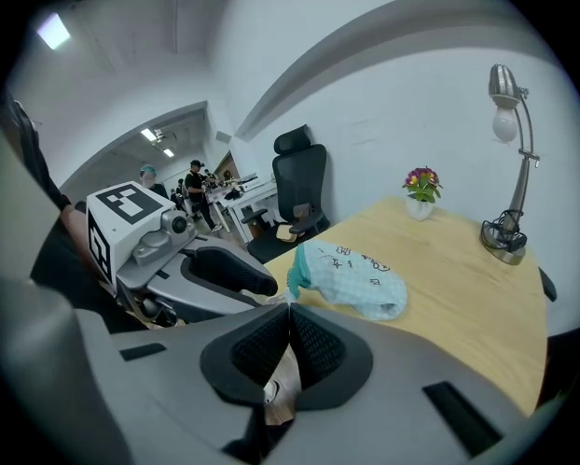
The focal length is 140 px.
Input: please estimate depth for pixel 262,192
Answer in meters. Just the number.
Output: 1.27
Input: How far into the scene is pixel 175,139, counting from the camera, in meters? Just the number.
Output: 3.56
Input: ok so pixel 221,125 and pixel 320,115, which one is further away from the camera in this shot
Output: pixel 221,125
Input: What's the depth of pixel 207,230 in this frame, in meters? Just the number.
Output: 3.10
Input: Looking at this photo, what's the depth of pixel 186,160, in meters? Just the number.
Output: 4.16
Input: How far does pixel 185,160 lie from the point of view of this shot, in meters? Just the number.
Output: 4.15
